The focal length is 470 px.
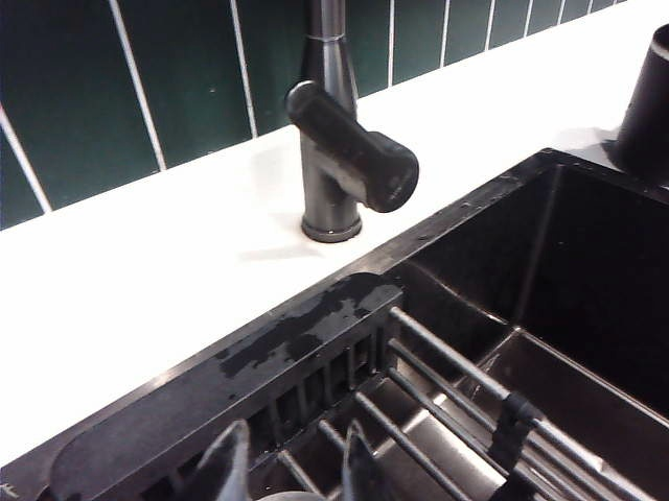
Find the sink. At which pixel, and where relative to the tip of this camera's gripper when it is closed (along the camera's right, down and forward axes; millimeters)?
(586, 272), offset (243, -17, 363)

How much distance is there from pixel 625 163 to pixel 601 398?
0.23m

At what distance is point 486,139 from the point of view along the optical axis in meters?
0.50

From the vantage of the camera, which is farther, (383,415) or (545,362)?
(545,362)

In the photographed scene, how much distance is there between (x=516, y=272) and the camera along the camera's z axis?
19.04 inches

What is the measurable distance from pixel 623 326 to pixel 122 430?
0.43m

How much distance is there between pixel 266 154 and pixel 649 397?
42.6 cm

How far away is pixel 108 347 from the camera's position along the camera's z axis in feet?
0.96

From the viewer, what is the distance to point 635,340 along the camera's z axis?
0.45m

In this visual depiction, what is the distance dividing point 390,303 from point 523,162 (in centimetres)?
22.9

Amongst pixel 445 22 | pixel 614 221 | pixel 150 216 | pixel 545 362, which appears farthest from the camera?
pixel 545 362

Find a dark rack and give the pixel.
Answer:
[450,419]

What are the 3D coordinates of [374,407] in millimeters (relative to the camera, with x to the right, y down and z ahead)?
(21, 106, 322)

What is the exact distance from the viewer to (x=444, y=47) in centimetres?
48.8

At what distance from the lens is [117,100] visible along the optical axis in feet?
1.00

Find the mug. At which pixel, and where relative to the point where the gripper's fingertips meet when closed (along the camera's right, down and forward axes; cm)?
[648,104], offset (27.3, -16.5, 31.6)

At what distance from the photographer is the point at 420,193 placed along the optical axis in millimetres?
419

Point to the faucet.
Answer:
(329, 156)

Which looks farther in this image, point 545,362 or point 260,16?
point 545,362

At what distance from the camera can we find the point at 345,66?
294mm

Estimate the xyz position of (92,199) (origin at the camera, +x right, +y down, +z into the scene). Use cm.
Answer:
(-16.7, -3.5, 31.8)
